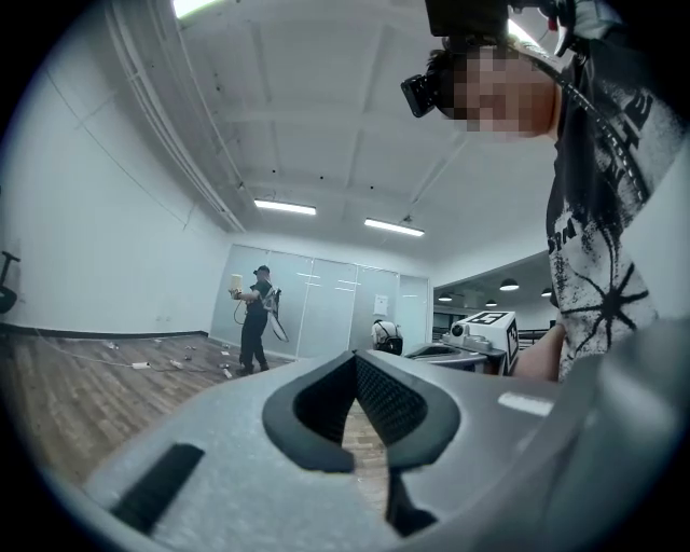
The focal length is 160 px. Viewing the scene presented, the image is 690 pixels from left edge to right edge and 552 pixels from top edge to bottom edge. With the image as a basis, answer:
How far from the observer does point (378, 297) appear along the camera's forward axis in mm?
4033

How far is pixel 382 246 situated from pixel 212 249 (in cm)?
429.5

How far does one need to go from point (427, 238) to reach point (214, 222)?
5573 mm

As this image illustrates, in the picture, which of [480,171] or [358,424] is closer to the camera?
[358,424]

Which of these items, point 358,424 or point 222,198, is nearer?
point 358,424

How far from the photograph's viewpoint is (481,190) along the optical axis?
261.0cm

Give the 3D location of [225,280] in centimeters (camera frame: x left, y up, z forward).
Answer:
(303.7, -17.0, 342.4)

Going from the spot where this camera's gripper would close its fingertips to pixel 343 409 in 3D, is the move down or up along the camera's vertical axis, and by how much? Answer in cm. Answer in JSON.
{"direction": "down", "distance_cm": 2.9}

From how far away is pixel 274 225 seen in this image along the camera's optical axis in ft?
13.028

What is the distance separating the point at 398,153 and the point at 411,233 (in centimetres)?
154.2

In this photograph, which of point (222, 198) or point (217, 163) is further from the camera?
point (222, 198)

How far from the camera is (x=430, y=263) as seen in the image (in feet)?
14.797

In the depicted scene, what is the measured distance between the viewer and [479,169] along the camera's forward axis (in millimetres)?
2211

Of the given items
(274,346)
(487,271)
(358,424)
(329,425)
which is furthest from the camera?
(274,346)

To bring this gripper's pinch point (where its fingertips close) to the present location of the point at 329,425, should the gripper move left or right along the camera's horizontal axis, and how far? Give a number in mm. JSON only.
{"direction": "left", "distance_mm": 19}

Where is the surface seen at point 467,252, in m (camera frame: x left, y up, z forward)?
(-2.716, 0.491, 3.312)

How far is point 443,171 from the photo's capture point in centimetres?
250.4

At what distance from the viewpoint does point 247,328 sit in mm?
2141

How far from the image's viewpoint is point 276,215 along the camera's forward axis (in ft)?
13.156

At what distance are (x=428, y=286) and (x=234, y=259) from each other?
17.178ft

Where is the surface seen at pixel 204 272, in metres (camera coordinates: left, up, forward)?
(3.331, 0.038, 2.998)

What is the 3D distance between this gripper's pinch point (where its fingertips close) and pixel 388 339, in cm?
232.6

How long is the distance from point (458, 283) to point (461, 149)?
288.0cm

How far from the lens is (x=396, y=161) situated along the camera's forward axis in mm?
2556

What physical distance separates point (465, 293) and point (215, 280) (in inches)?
280.88

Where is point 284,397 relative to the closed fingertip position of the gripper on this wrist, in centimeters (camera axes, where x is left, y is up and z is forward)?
(3.4, 0.6, -5.8)

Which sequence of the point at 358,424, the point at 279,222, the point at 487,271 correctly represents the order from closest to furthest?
the point at 358,424
the point at 487,271
the point at 279,222
